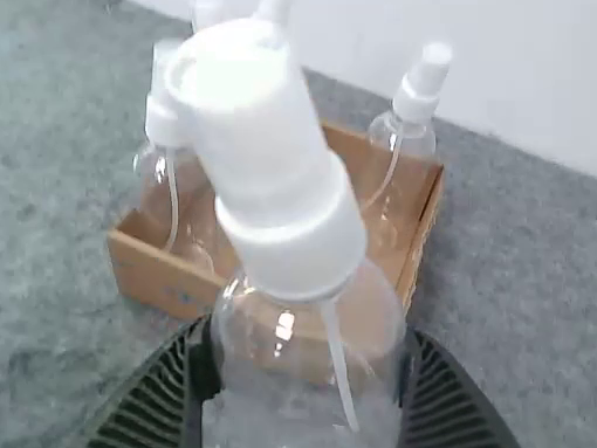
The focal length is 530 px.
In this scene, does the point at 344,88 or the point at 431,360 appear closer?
the point at 431,360

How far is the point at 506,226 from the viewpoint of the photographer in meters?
0.364

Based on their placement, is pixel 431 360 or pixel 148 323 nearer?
pixel 431 360

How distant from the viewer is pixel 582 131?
0.468 m

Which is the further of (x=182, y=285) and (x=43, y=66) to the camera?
(x=43, y=66)

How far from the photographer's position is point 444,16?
18.02 inches

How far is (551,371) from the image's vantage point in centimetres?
29.8

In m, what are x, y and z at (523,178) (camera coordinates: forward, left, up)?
(0.395, -0.171, 0.035)

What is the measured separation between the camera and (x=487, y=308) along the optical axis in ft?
1.050

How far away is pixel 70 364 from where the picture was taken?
0.298 m

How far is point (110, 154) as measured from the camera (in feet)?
1.368

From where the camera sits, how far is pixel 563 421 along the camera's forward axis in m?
0.280

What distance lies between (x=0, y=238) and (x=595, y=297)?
387 mm

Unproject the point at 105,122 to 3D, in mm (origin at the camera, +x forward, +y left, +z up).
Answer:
(440, 157, 83)

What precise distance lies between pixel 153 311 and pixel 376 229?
156 millimetres

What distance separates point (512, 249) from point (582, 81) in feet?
0.631

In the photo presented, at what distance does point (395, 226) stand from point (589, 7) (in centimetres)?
23.5
